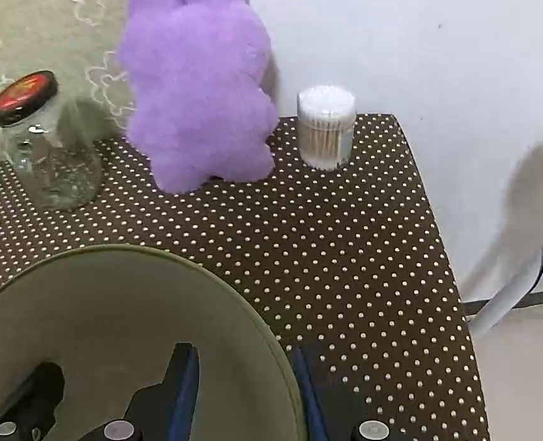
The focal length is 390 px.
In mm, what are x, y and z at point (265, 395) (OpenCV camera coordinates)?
(-1, 49, 102)

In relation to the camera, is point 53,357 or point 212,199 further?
point 212,199

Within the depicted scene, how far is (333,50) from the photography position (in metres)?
0.40

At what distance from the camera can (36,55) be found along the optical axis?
1.195 ft

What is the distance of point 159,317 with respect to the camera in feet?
0.41

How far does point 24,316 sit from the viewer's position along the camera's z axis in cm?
11.5

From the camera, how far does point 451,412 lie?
244 millimetres

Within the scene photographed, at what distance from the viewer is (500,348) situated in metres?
0.97

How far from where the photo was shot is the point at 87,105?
0.43 m

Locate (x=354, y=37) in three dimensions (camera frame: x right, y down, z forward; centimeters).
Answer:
(9.3, -20.3, 39.3)

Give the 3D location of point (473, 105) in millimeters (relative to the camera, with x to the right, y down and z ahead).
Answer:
(274, -160, 464)

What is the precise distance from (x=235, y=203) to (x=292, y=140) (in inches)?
4.30

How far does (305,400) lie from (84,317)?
82 mm

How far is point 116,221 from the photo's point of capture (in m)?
0.37

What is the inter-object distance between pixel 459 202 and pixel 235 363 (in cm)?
61.1

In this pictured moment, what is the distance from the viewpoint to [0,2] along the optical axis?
0.30 m

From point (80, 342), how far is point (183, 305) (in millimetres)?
45

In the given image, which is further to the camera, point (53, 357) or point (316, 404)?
point (53, 357)

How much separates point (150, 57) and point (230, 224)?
0.560ft

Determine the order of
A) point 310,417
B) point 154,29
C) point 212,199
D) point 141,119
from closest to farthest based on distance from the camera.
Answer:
point 310,417 < point 154,29 < point 141,119 < point 212,199

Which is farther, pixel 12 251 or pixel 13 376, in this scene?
pixel 12 251

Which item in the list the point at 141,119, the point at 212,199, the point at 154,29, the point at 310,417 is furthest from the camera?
the point at 212,199

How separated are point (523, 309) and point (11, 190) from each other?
4.376 ft
